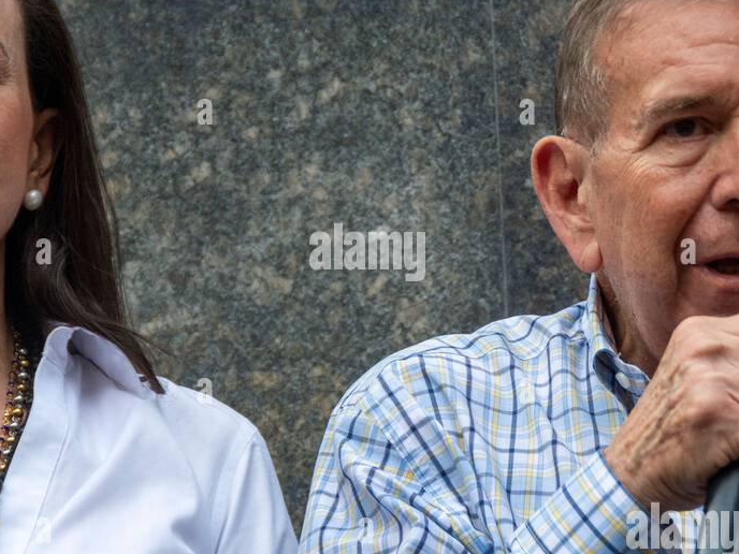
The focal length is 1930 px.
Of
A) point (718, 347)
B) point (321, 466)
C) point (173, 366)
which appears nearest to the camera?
point (718, 347)

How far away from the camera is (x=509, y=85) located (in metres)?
4.32

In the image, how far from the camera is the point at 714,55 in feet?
9.39

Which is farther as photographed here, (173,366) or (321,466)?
(173,366)

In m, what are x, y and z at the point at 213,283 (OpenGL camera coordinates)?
(-0.34, -0.02, -4.23)

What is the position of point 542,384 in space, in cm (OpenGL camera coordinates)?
(27, -17, -298)

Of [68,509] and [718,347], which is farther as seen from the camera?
[68,509]

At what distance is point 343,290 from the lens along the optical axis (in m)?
4.27

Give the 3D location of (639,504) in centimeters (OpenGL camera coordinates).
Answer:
(34, -28, -240)

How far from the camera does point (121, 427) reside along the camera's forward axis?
321 centimetres

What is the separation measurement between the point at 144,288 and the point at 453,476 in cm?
161

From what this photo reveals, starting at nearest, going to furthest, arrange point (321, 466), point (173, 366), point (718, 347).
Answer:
point (718, 347) < point (321, 466) < point (173, 366)

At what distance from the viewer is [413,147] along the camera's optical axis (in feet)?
14.1

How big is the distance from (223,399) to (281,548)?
3.49 ft

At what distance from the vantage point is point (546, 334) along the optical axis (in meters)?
3.10

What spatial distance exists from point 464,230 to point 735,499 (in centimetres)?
211

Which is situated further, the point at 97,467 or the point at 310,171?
the point at 310,171

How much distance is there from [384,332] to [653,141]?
1.48m

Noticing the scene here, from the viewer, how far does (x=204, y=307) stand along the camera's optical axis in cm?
423

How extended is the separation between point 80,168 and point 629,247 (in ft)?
3.45

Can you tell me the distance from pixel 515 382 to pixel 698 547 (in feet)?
3.05

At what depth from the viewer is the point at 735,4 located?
9.58ft

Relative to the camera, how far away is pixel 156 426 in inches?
127
